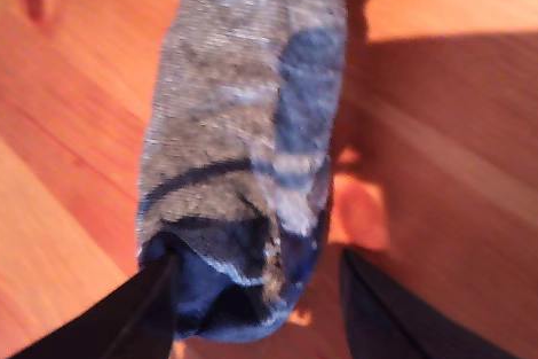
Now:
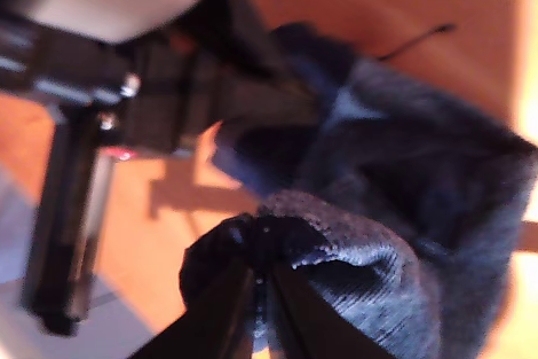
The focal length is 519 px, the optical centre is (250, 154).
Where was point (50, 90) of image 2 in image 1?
out of view
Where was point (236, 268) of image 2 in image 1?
on the gripper
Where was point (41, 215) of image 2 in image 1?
moved
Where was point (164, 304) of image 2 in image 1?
out of view
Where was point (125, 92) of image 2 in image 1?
out of view
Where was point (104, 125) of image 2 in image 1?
out of view
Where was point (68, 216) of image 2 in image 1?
out of view
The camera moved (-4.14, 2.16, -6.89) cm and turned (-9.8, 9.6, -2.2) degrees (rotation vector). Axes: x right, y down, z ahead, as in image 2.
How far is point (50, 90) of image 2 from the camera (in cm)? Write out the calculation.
Match in image 1: out of view, so can't triangulate
Estimated depth ≈ 11.8 cm
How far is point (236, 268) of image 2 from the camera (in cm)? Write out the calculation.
Match in image 1: it moves with the camera, so can't triangulate
Estimated depth ≈ 11.7 cm
